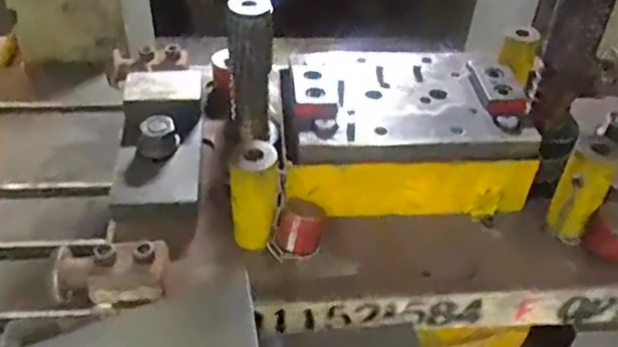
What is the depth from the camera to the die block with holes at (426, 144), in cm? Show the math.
Edge pixels: (285, 134), (540, 136)
Actual size across the line of sight: about 25.6 cm
Size in the image = sqrt((540 - 285)^2 + (136 - 134)^2) = 255 px
Focal length: about 630 px
Distance = focal length * actual size / size in the image = 630 * 25.6 / 255 = 63.2 cm
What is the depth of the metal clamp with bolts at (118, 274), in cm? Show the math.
Edge pixels: (53, 271), (170, 262)
Actual size across the line of sight: about 9.5 cm
Size in the image = sqrt((170 - 53)^2 + (271 - 262)^2) = 117 px
Distance = focal length * actual size / size in the image = 630 * 9.5 / 117 = 51.2 cm
